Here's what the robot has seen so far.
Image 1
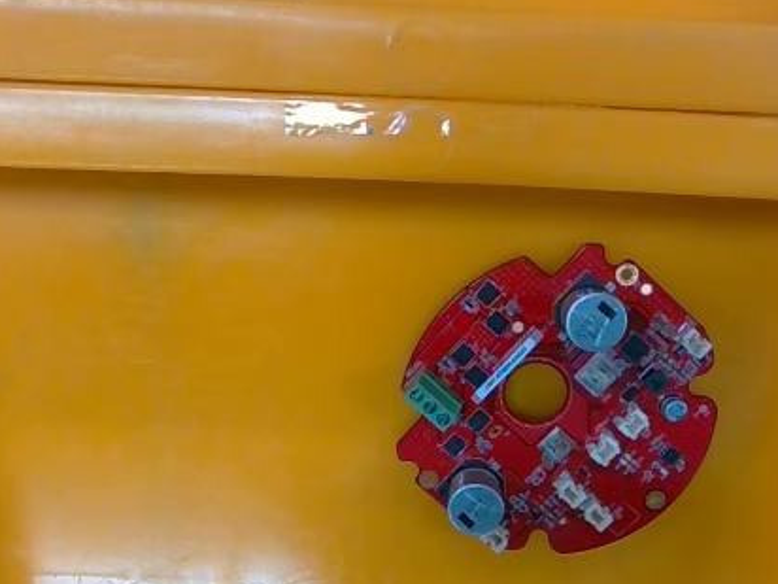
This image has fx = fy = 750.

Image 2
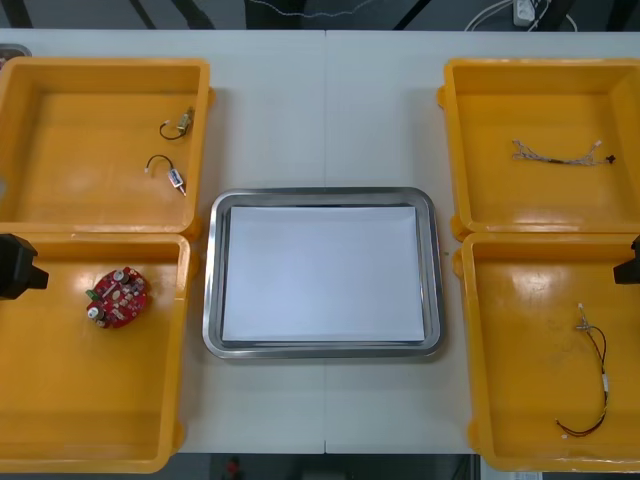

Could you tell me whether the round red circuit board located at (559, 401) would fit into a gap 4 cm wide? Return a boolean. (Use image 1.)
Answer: False
